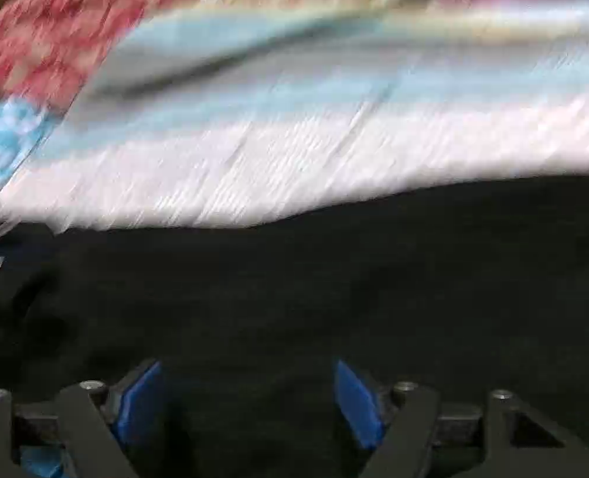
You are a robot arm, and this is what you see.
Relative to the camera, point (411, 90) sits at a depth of 45.8 centimetres.
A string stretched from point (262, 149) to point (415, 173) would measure 17.0 centimetres.
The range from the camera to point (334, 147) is 40.9 centimetres.
